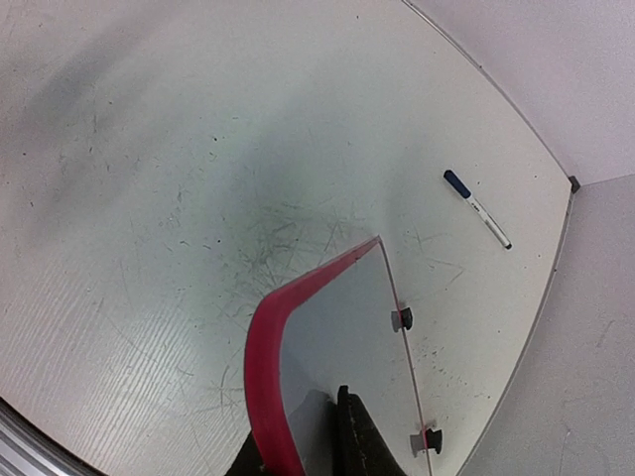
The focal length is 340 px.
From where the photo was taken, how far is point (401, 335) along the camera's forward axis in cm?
35.2

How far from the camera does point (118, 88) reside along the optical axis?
0.933 ft

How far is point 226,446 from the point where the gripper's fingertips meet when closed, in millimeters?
255

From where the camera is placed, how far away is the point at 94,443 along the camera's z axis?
242mm

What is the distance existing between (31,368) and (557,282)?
0.700 m

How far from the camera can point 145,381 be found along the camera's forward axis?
0.878 feet

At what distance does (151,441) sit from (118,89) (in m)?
0.345

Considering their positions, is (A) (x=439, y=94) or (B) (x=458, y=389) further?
(A) (x=439, y=94)

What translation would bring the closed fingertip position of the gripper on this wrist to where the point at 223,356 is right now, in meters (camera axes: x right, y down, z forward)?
(-0.081, 0.056, 0.199)

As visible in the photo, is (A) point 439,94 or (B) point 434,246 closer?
(B) point 434,246

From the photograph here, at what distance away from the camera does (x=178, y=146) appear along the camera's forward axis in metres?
0.299

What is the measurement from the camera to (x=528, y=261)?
431 mm

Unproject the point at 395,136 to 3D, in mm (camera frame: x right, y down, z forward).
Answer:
(99, -118, 375)

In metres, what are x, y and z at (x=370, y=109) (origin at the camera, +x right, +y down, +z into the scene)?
(0.070, -0.148, 0.369)

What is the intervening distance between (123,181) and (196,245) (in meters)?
0.092

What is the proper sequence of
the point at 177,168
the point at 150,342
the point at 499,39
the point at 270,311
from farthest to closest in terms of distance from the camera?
the point at 499,39 → the point at 177,168 → the point at 150,342 → the point at 270,311

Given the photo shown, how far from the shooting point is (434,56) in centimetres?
41.6

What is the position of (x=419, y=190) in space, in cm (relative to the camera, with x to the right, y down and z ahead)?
(12.6, -5.5, 37.8)

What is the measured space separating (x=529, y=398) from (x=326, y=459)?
464 millimetres

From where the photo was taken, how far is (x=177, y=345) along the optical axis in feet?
0.922

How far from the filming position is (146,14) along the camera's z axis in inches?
11.73

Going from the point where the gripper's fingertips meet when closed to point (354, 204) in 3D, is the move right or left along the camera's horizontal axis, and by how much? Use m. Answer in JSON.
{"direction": "right", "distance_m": 0.044}

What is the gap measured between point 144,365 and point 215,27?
35.7 cm

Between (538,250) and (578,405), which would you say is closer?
(578,405)

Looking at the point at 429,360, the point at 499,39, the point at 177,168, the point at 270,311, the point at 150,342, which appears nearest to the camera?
the point at 270,311

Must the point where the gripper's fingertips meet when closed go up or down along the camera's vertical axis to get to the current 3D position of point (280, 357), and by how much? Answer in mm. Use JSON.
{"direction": "up", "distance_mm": 26}

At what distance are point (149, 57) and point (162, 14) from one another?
63 mm
